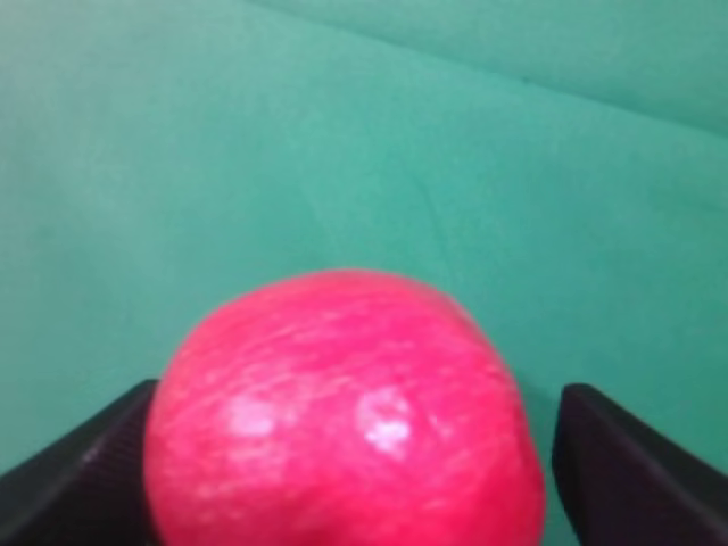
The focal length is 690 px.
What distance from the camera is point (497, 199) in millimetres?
192

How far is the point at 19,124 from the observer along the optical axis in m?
0.189

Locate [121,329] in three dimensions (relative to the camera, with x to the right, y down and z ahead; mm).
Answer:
(-62, 10, 187)

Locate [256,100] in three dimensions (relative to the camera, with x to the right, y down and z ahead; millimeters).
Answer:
(-26, -53, 191)

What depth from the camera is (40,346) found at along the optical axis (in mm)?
186

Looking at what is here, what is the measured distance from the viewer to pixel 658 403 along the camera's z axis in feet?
0.634

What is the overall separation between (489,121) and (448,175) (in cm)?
1.8

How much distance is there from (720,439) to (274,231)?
137mm

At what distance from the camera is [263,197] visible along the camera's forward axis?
0.191 m

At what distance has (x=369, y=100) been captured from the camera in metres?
0.190

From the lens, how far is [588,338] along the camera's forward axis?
19.2cm

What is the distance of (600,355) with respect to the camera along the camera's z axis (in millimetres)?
192

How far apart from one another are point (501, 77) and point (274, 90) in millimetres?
63

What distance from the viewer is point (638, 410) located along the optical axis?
0.634 feet

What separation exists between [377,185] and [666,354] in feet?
0.304

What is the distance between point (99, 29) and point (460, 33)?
9.9cm

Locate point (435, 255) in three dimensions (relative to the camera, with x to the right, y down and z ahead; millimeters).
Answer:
(23, -11, 191)

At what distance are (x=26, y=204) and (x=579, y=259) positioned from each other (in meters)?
0.152
